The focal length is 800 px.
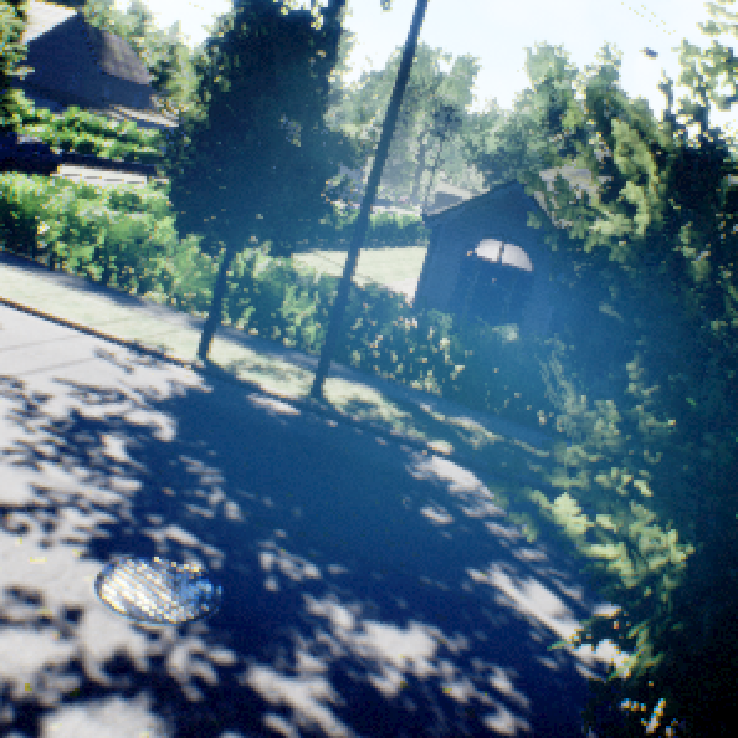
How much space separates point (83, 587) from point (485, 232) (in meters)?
19.5

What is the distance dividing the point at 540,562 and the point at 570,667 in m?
2.25

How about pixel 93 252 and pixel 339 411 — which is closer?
pixel 339 411

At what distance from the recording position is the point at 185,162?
1489cm

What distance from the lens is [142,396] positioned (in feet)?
42.3

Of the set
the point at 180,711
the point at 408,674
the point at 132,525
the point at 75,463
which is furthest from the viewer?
the point at 75,463

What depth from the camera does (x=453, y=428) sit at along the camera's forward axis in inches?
595

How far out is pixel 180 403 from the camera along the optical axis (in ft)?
42.7

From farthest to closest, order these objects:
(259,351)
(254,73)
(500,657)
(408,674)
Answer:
(259,351) → (254,73) → (500,657) → (408,674)

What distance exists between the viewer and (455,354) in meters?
16.8

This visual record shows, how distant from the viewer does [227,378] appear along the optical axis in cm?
1472

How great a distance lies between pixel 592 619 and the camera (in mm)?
3765

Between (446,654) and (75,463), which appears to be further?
(75,463)

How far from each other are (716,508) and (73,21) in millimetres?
78760

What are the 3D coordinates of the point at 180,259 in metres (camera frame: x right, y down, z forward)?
(-4.22, -2.57, 18.23)

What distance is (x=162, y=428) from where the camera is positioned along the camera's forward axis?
11.8 m

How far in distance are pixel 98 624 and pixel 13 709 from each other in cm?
113

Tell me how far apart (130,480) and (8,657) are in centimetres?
340

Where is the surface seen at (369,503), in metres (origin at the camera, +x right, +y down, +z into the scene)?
(0.05, 1.68, 11.19)

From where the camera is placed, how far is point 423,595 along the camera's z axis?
9.18 metres

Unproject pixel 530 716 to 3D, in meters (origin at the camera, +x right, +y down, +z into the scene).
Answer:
(1.46, 2.96, 7.65)

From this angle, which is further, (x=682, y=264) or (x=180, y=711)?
(x=180, y=711)

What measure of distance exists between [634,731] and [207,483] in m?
7.28
